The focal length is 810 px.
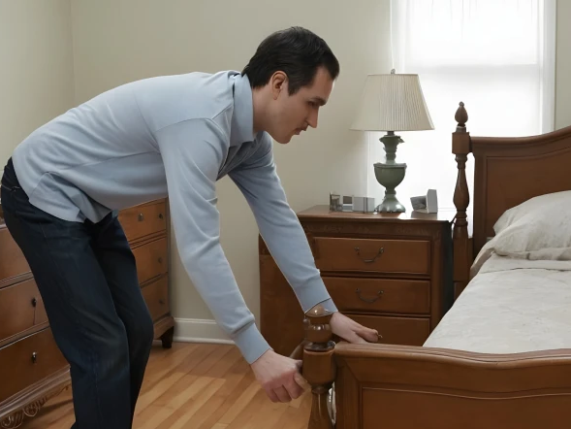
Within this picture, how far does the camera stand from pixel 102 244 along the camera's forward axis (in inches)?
83.8

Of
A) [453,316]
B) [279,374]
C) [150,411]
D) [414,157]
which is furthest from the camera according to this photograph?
[414,157]

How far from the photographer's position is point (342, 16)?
12.5ft

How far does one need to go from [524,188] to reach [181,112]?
7.19 feet

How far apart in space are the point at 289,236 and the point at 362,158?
6.60ft

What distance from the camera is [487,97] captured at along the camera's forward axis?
362cm

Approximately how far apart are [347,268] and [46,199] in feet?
5.70

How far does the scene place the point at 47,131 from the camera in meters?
1.99

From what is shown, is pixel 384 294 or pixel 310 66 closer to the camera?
pixel 310 66

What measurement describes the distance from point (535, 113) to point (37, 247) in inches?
94.4

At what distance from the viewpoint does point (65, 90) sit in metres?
4.16

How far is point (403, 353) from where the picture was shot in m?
1.50

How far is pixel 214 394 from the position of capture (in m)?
3.32

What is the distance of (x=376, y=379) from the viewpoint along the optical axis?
1.53 m

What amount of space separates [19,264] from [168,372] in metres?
1.03

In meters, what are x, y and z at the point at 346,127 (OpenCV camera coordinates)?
(0.29, -0.41, 3.86)

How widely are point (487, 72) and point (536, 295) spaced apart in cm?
155

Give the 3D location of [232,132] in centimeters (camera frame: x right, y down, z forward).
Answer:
(-11, -18, 177)

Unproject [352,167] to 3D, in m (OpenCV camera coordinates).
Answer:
(0.32, -0.23, 3.88)

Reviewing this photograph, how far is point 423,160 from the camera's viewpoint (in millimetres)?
3745

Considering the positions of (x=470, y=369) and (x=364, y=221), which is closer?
(x=470, y=369)

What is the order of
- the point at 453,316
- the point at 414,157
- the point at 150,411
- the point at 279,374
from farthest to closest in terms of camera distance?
the point at 414,157, the point at 150,411, the point at 453,316, the point at 279,374
